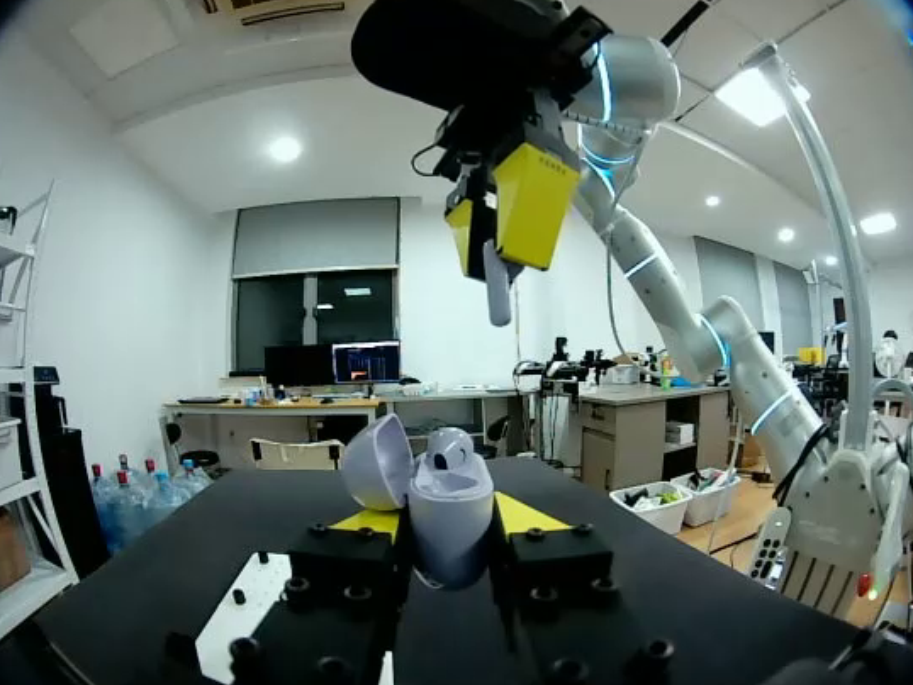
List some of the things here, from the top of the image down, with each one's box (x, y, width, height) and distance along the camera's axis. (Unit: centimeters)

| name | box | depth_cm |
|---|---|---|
| computer monitor | [333, 341, 67, 44] | 269.1 |
| computer monitor | [265, 344, 69, 43] | 254.5 |
| gray cabinet | [696, 392, 34, 76] | 177.7 |
| gray cabinet | [582, 402, 83, 90] | 165.5 |
| white chair | [249, 437, 95, 34] | 140.4 |
| white plastic bin | [672, 468, 68, 59] | 130.8 |
| white plastic bin | [609, 482, 82, 52] | 132.3 |

